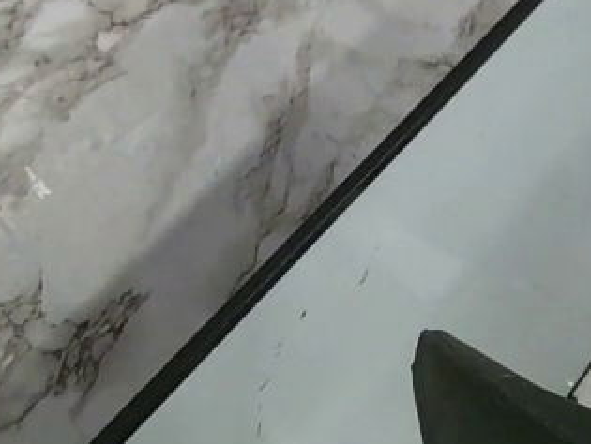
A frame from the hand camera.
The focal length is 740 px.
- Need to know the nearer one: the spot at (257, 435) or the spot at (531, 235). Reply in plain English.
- It's the spot at (257, 435).
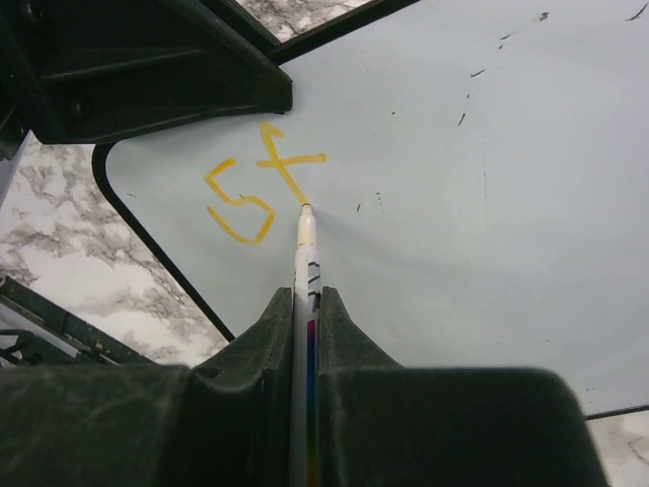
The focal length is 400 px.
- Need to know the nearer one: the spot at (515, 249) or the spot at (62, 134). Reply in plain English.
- It's the spot at (62, 134).
